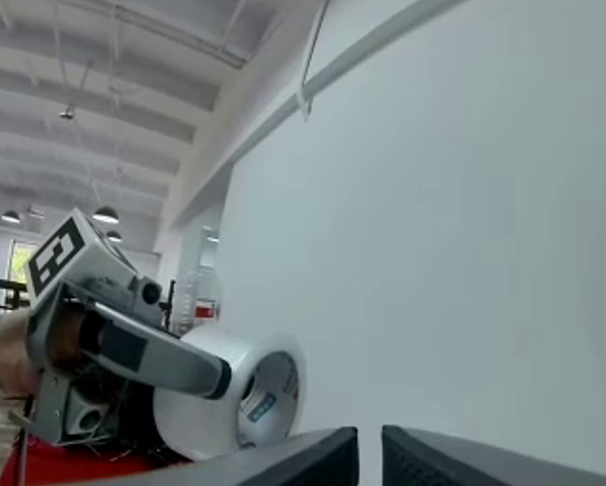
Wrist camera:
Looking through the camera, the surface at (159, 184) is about 6.03 m away.
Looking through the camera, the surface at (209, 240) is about 4.53 m away.
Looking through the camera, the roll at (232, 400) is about 0.15 m away.
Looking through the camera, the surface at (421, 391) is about 0.53 m away.
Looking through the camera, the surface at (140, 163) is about 5.49 m away.
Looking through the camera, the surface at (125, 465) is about 0.60 m away.
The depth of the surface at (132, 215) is 6.39 m.
